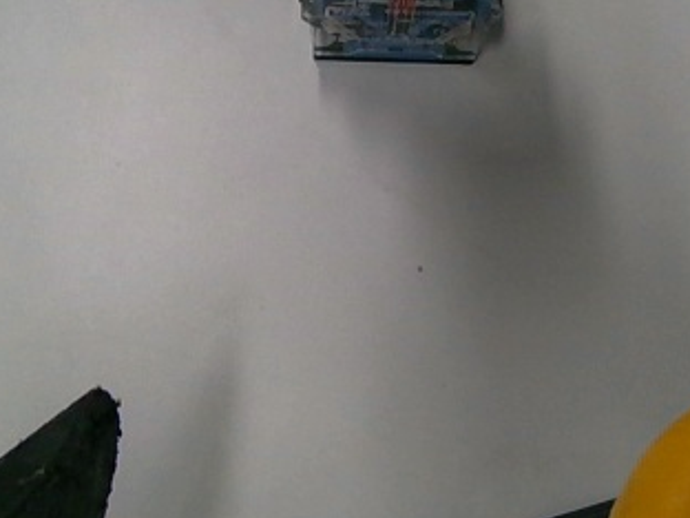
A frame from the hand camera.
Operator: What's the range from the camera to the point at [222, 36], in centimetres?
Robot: Approx. 16.6 centimetres
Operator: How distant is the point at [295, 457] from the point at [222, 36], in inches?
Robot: Approx. 3.1 inches
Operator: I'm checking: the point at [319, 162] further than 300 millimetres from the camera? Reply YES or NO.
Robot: NO
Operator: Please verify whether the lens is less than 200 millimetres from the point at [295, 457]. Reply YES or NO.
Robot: YES
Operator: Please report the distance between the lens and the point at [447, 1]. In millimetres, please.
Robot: Approx. 149 millimetres
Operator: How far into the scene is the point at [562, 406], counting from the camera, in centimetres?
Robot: Approx. 14.4 centimetres
